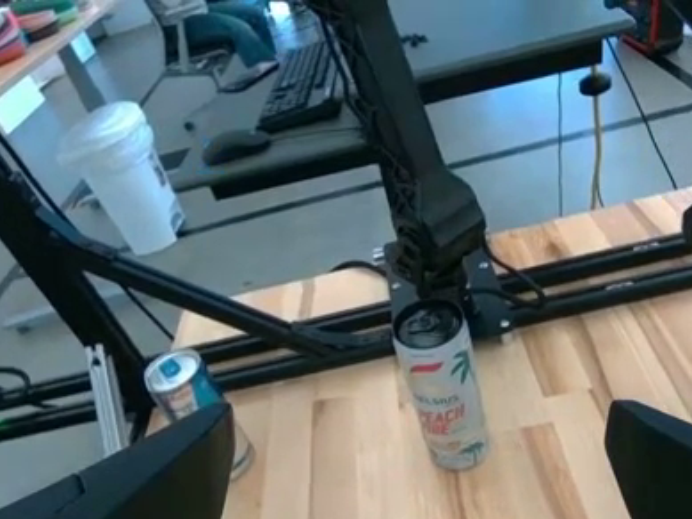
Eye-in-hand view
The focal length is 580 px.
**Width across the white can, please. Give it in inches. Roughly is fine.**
2 inches.

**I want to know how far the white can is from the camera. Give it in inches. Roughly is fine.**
18 inches.

